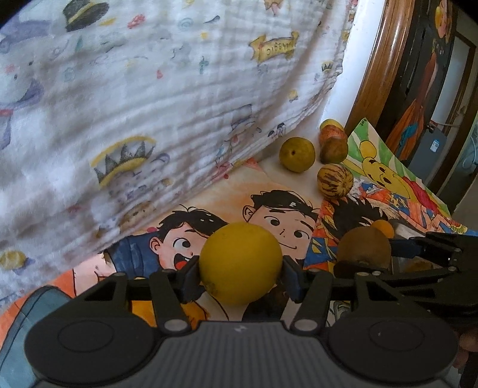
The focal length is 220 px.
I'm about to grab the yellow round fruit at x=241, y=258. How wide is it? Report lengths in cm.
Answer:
5.0 centimetres.
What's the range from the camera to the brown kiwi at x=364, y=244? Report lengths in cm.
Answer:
18.0 centimetres.
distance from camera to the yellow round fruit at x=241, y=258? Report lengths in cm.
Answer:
12.2 centimetres.
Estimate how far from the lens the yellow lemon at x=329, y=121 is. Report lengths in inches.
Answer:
19.0 inches.
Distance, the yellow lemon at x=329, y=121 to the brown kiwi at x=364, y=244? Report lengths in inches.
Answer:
15.7 inches.
